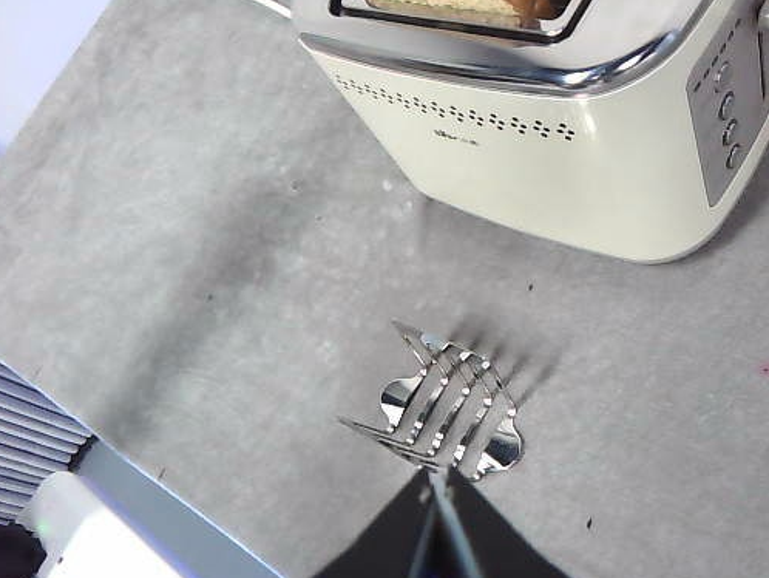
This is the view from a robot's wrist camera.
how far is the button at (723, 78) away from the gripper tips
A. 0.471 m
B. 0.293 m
B.
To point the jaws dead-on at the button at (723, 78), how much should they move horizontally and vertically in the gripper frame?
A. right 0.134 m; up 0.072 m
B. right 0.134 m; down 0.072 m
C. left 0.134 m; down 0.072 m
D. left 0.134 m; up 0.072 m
A.
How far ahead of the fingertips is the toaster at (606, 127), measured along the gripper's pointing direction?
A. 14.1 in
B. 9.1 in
B.
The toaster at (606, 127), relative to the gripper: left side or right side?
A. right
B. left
A.
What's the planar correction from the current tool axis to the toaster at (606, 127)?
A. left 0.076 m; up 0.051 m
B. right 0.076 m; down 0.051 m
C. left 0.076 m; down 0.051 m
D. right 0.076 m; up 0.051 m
D.
